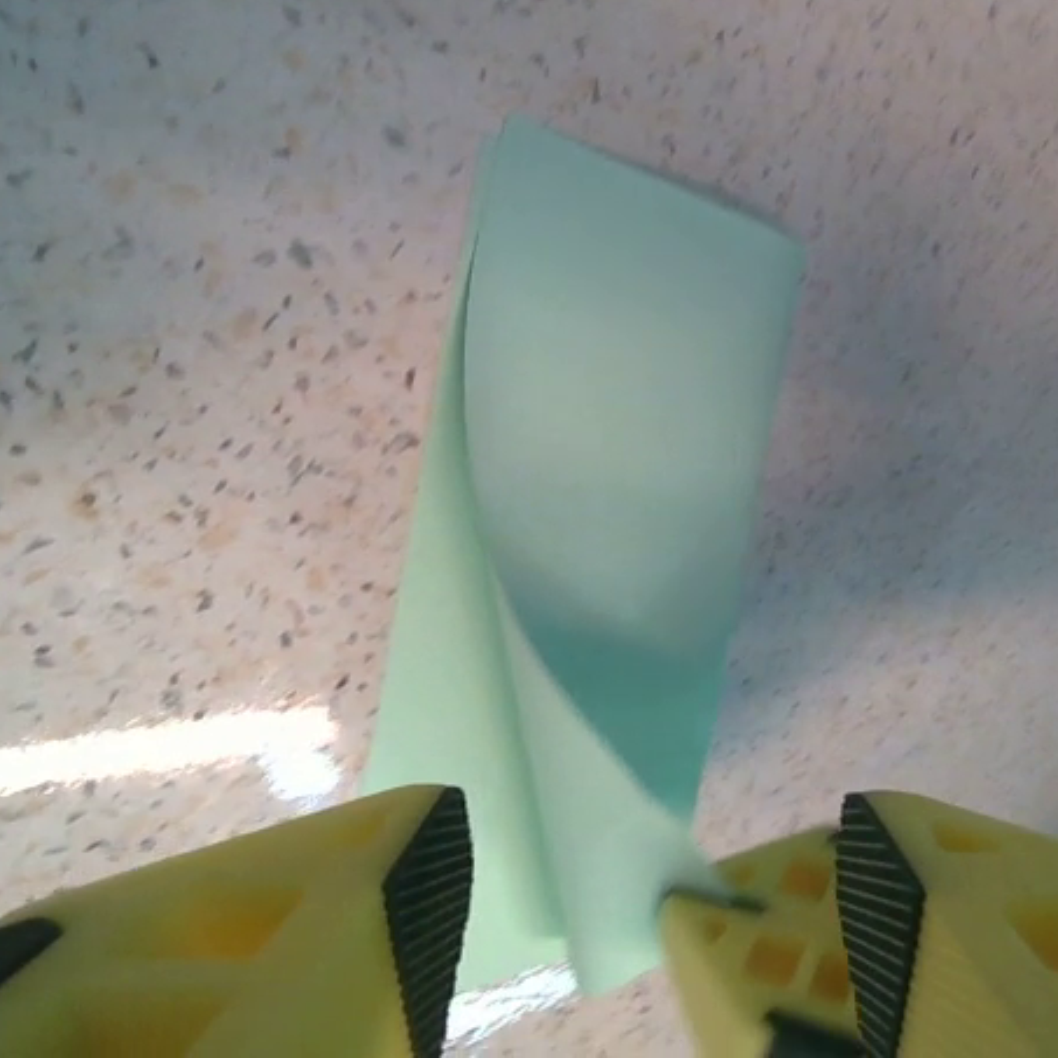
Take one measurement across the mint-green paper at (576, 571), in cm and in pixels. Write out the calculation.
Physical span ~ 19.4 cm
Edges: (519, 971), (634, 168)
Span in the image = sqrt((634 - 519)**2 + (971 - 168)**2) = 811 px
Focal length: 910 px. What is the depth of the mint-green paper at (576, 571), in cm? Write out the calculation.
Distance from the camera = focal length * physical span / span in the image = 910 * 19.4 / 811 = 21.8 cm
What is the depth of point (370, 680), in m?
0.179
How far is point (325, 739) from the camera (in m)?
0.176
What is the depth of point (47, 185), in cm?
12.6
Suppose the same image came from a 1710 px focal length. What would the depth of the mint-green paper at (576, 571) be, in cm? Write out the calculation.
Distance from the camera = focal length * physical span / span in the image = 1710 * 19.4 / 811 = 40.9 cm
